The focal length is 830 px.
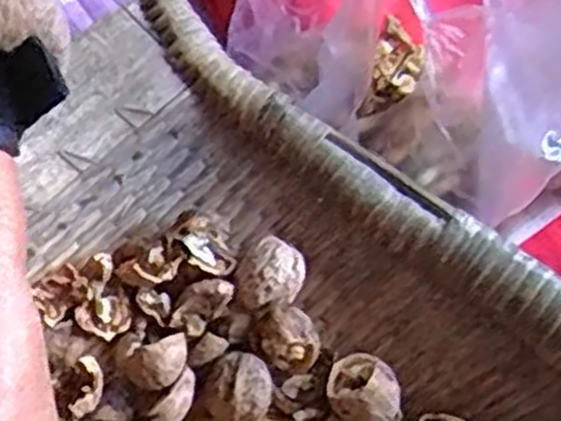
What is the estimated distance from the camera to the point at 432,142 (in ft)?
1.528

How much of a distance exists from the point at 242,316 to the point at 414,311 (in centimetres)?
8.0

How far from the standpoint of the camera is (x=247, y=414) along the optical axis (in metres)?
0.364

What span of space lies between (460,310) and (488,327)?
1.4 centimetres

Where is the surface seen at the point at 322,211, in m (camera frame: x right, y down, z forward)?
(0.019, 0.001, 0.398)

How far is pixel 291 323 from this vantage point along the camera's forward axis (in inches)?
14.82

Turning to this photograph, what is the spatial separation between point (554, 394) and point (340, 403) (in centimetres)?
9.5

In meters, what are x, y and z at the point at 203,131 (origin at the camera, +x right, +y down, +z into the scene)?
(-0.037, -0.038, 0.396)

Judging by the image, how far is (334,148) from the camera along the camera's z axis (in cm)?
39.3

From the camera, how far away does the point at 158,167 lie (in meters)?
0.389

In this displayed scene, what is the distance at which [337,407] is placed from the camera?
382 millimetres

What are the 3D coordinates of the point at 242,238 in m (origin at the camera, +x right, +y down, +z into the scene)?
(-0.018, 0.013, 0.394)

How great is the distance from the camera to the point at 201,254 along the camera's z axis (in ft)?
1.221

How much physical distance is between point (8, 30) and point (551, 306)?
25.6 centimetres

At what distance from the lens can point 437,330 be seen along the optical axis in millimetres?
392

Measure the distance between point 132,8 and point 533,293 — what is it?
0.755ft

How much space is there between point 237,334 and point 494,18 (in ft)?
0.604

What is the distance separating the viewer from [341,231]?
0.398 meters
